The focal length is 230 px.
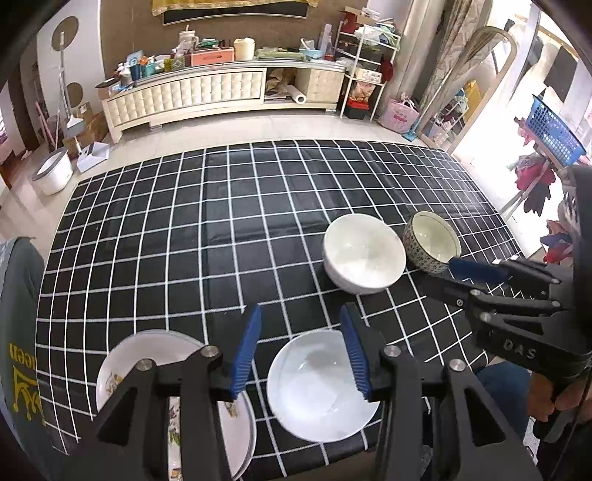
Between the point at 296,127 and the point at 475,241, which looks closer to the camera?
the point at 475,241

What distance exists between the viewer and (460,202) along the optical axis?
481 millimetres

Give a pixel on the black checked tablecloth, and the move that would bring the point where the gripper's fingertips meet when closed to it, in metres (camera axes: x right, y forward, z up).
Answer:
[222, 228], offset (-0.116, 0.200, 0.064)

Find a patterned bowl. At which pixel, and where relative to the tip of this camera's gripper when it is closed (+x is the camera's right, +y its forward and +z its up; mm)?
(431, 240), offset (240, 232, 48)

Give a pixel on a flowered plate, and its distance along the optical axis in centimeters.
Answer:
[154,355], 19.0 centimeters

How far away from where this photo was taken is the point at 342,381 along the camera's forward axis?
0.23 m

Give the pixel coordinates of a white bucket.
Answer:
[53, 172]

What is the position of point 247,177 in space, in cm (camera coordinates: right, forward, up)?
(-9.6, 40.2, 13.3)

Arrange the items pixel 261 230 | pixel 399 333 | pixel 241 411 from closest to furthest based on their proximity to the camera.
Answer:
pixel 241 411, pixel 399 333, pixel 261 230

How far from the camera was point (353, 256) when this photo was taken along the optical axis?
0.33m

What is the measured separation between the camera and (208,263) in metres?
0.30

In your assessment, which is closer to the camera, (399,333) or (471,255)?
(399,333)

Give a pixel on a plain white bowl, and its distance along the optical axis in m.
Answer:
[365,254], 0.329 m

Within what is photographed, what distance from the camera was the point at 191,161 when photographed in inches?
16.15

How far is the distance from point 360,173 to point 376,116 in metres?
1.65

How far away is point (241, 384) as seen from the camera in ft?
0.23

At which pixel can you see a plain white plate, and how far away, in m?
(314, 388), 0.221 m

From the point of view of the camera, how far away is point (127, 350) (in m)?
0.17

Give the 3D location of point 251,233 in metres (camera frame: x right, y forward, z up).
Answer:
(-0.071, 0.334, 0.022)

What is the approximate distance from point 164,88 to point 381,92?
162.7 cm

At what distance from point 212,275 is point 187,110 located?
1.48 metres

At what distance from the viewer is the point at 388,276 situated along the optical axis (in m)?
0.27

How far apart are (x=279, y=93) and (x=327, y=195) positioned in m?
1.53
